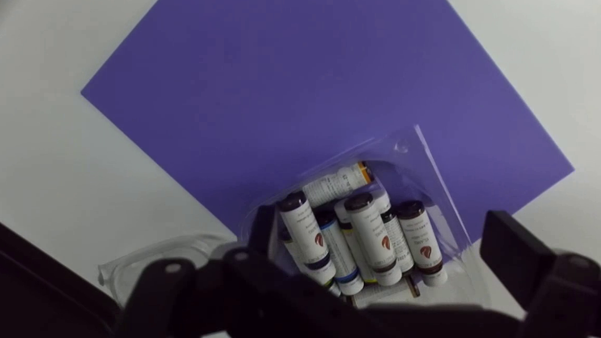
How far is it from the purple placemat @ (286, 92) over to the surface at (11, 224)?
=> 282 mm
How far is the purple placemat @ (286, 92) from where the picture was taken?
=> 309 mm
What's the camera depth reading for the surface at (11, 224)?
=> 358 mm
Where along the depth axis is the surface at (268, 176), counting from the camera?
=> 331 mm
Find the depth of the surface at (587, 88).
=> 297 mm
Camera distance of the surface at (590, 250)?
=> 339 mm
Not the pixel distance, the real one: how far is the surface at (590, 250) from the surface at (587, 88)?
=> 148 mm
